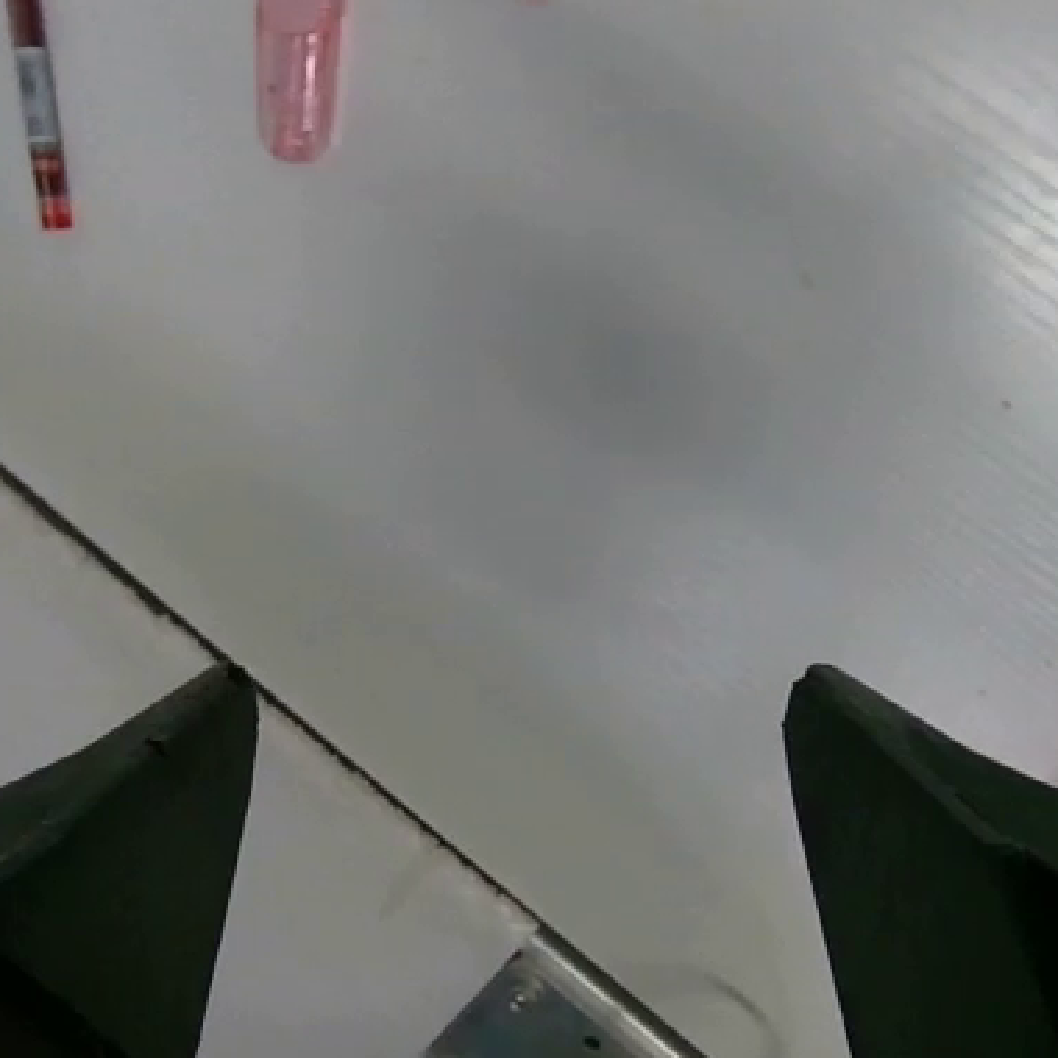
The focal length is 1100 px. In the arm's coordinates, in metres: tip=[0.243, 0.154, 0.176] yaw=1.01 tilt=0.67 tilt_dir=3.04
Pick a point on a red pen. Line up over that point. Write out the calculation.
Red pen: at (29, 54)
Where the gripper would land: (741, 435)
Offset right in the picture: about -0.238 m
Offset up in the picture: about 0.117 m
Picture right, in the arm's axes = (cos(yaw), sin(yaw)) = (cos(1.01), sin(1.01)) = (0.532, 0.847)
Picture up, in the arm's axes = (-sin(yaw), cos(yaw)) = (-0.847, 0.532)
Move = offset right * picture right + offset up * picture up = -0.238 * (0.532, 0.847) + 0.117 * (-0.847, 0.532) = (-0.226, -0.139) m
Goal = tip + move = (0.243, 0.154) + (-0.226, -0.139) = (0.017, 0.015) m
Distance to move = sqrt((-0.226)^2 + (-0.139)^2) = 0.265 m
Lined up already (within 0.02 m)? 0.265 >= 0.02, so no
